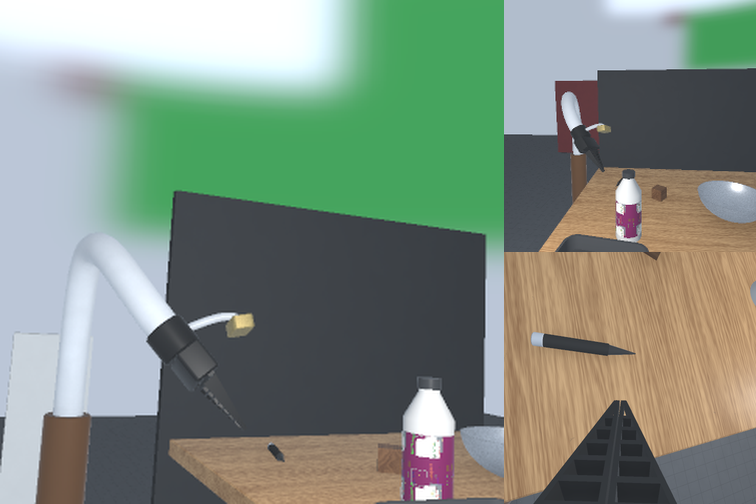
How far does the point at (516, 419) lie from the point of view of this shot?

0.172m

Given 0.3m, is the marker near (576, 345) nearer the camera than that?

yes

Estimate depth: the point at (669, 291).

0.248m

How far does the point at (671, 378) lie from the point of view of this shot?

0.224m

